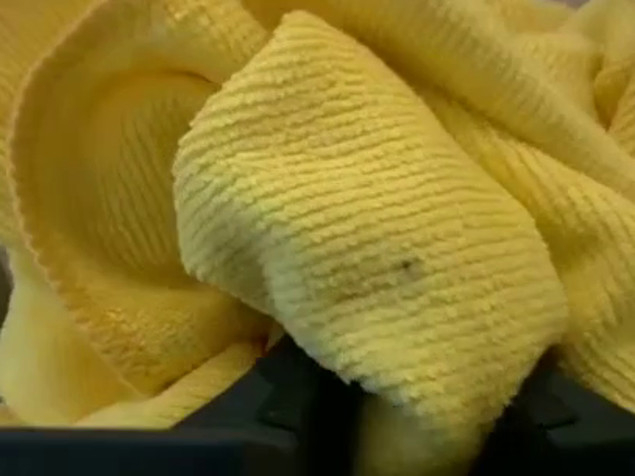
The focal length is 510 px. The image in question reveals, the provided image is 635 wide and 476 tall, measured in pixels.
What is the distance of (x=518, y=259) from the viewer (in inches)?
2.80

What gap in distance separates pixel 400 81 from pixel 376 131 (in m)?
0.01

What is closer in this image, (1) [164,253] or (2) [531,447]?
(2) [531,447]

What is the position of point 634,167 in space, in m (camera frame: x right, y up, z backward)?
(0.053, 0.012, -0.081)

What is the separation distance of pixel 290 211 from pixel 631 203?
0.182ft

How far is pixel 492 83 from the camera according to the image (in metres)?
0.08

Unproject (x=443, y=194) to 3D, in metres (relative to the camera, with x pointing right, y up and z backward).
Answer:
(0.018, 0.006, -0.070)

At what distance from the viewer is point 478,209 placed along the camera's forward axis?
0.07 m

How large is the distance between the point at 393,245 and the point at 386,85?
0.03 m

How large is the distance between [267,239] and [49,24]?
0.07 m

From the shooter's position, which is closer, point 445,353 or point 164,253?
point 445,353

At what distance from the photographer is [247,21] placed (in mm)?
82

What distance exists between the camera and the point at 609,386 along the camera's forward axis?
3.08 inches

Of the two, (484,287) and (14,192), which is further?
(14,192)

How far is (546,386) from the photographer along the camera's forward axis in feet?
0.22

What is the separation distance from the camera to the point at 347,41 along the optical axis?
0.251 ft

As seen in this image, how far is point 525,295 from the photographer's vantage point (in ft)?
0.23

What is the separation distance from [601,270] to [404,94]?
0.136 ft

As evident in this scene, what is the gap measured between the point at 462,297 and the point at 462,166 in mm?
20

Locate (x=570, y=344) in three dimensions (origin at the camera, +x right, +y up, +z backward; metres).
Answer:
(0.041, -0.017, -0.078)

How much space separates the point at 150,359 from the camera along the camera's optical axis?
97 mm
